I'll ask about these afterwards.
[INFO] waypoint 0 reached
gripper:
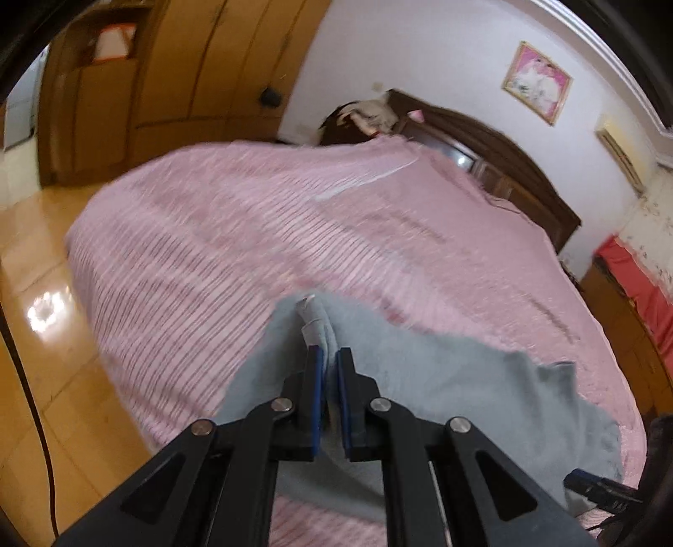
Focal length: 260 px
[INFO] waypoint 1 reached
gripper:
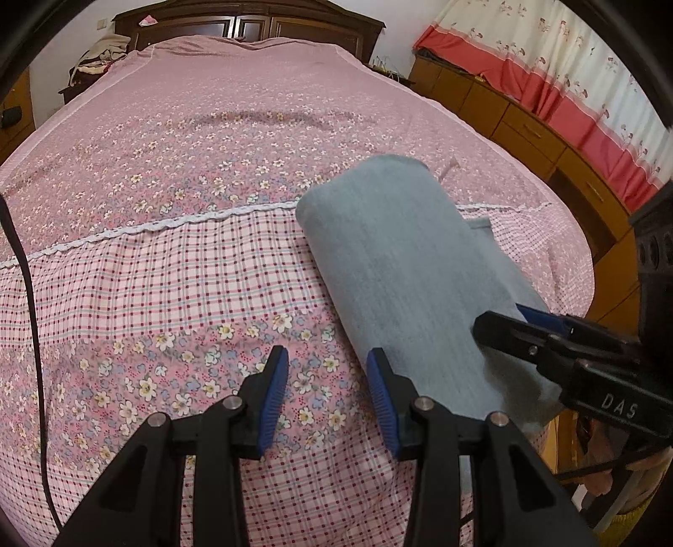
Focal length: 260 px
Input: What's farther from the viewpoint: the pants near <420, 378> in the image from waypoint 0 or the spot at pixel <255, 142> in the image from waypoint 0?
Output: spot at pixel <255, 142> in the image from waypoint 0
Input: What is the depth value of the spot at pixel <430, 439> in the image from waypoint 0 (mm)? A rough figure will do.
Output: 64
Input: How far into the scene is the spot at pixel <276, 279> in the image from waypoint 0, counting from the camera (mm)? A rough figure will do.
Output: 213
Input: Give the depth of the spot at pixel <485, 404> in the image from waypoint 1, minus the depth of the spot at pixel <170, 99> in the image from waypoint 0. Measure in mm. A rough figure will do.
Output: -954
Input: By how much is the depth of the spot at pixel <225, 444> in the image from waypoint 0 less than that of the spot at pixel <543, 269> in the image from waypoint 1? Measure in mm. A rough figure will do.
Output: 198
